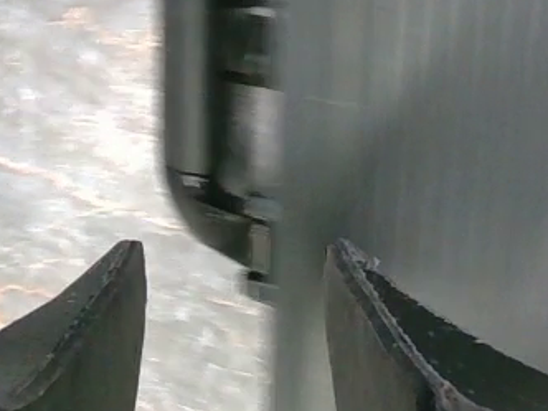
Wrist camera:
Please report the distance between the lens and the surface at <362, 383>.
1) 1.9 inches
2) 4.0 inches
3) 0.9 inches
2

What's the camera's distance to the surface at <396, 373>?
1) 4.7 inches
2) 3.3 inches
2

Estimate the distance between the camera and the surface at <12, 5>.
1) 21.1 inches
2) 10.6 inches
2

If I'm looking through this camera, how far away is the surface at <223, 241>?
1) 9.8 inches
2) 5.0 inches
1

